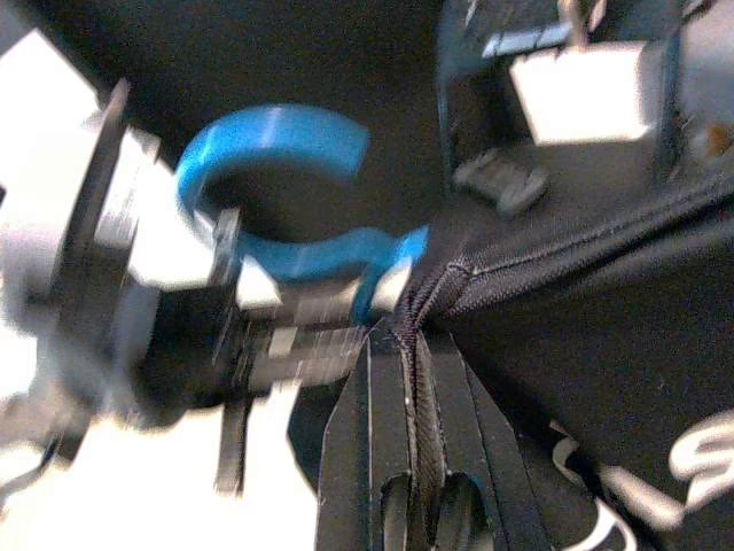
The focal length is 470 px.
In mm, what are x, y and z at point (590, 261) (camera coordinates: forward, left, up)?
(84, -41, 1)

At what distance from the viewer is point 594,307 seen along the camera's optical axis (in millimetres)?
95

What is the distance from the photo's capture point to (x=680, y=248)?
0.098 meters

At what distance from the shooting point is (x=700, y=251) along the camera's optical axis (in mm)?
91

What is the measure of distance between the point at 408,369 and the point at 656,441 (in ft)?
0.307

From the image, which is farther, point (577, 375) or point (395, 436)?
point (577, 375)

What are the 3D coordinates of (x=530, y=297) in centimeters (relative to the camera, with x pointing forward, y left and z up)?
(9.2, -3.2, -0.6)

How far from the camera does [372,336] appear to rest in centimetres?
8.5

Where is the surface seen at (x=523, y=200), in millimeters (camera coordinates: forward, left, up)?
(791, -268, 115)

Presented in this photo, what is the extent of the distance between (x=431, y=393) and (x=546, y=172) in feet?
2.791

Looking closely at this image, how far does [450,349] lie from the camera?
8.1 centimetres

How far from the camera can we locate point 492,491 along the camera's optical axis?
60 mm

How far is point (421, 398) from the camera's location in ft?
0.244

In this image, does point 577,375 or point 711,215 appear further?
point 577,375

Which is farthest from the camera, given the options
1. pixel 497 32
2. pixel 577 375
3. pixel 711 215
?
pixel 497 32

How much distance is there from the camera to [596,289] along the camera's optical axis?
9.2 centimetres

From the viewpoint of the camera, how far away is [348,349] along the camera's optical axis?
0.467ft

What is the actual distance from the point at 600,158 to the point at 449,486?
2.937 ft

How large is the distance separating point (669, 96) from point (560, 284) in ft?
2.230

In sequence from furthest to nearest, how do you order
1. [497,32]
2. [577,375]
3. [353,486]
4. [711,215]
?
[497,32] > [577,375] > [711,215] > [353,486]

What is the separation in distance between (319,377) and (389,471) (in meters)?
0.080

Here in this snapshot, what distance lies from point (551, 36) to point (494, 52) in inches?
4.16

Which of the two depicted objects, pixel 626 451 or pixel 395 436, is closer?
pixel 395 436
